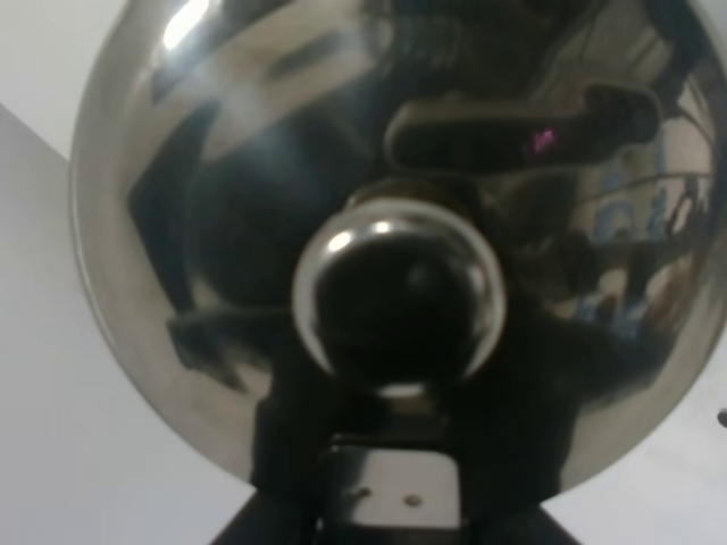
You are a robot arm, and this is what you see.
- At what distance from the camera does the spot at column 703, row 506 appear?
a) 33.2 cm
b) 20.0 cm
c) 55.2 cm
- a
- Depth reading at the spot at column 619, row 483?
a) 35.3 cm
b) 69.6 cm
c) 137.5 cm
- a
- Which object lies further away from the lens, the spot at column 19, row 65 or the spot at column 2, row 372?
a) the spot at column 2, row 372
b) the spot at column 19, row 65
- a
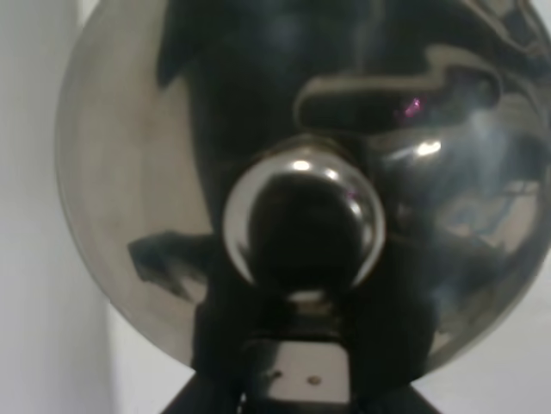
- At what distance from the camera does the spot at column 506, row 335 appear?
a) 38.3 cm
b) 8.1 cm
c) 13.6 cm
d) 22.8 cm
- d
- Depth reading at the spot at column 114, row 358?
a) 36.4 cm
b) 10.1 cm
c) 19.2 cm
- a
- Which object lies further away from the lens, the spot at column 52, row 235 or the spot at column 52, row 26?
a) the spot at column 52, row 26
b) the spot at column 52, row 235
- b
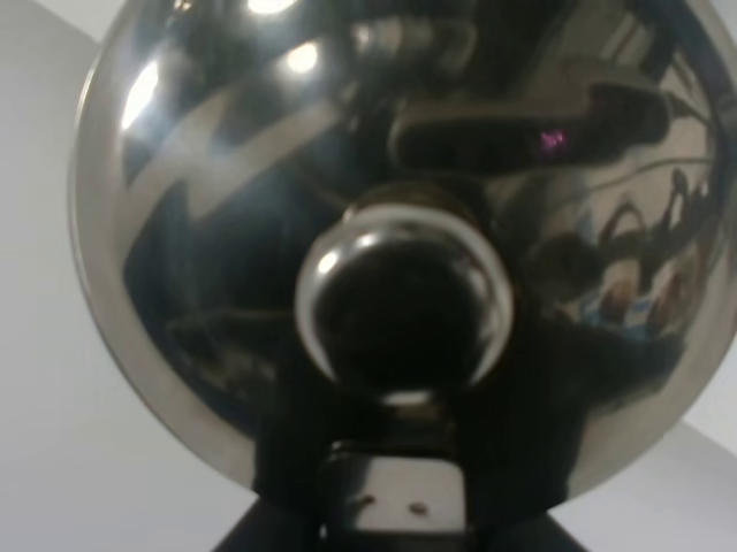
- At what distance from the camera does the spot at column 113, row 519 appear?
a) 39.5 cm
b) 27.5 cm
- a
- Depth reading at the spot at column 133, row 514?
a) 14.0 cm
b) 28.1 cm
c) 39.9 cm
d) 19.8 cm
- c
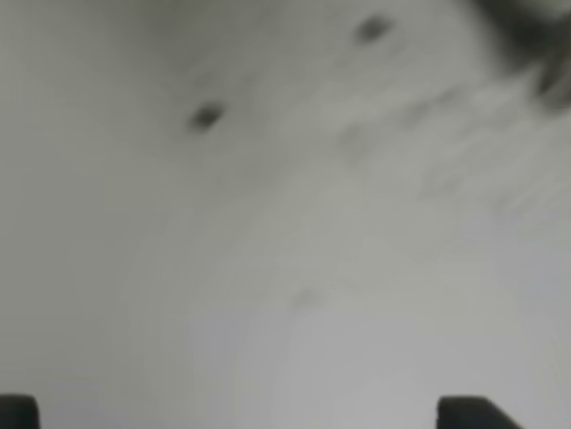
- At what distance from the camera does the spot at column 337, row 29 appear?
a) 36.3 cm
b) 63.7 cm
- a
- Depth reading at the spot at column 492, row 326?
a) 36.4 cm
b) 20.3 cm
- a
